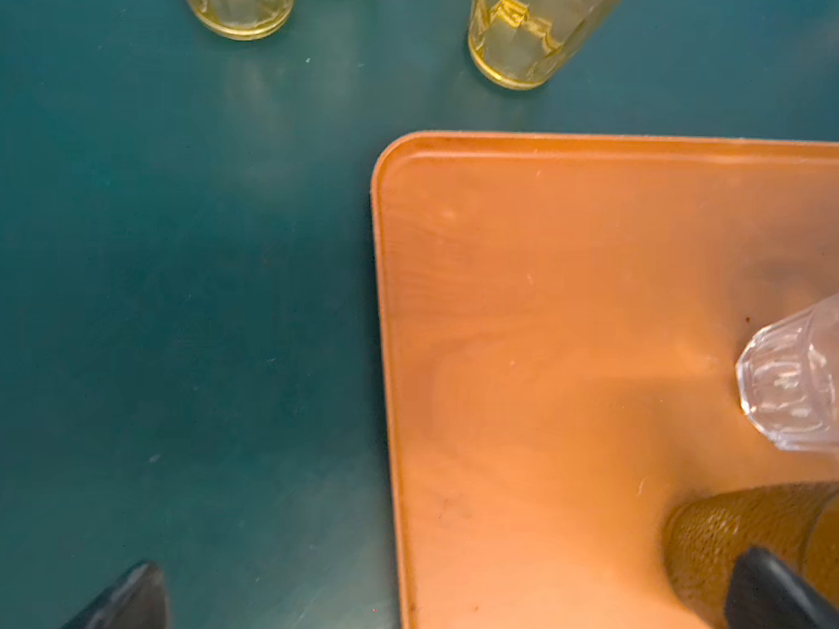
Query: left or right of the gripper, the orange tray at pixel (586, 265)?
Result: Right, judging by the image.
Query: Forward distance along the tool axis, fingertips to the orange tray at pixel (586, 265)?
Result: Approximately 0.220 meters.
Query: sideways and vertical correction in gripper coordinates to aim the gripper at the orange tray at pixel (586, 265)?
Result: Shift 0.084 meters right and 0.058 meters down.
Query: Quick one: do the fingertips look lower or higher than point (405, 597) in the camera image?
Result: In the camera image, the fingertips appear higher than point (405, 597).
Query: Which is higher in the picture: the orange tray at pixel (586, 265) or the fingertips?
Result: In the picture, the orange tray at pixel (586, 265) appears higher than the fingertips.
